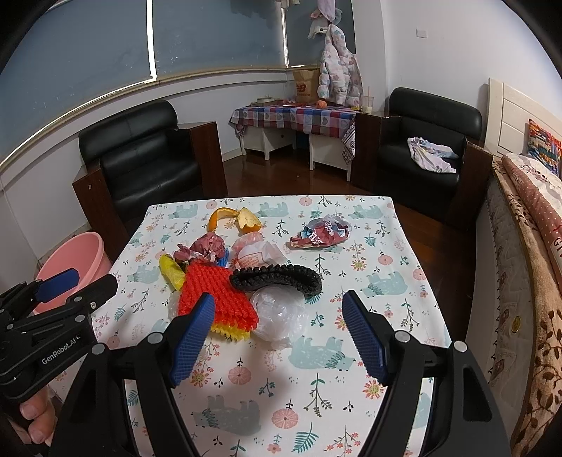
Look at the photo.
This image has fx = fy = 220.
- Taking depth into account, what's the distance between point (x=129, y=130) and point (x=165, y=111), in centimetres?
- about 32.2cm
- Taking depth into account, what's the distance between point (x=116, y=313) and point (x=237, y=110), in centimetres?
- about 215.7cm
- Taking depth into account, what's the distance between point (x=275, y=399) and point (x=175, y=140), in centimetres?
- about 148.6cm
- Measured from the camera, is point (x=129, y=130) farther than point (x=188, y=333)?
- yes
- Could you estimate how far point (x=116, y=313) is from the camera, in centimetres?
- about 23.1cm
- quick check: point (x=165, y=111) or point (x=275, y=399) closer to cam?
- point (x=275, y=399)
- How far into the scene is point (x=175, y=140), counting from the camera, in centimetres?
- about 120.6cm
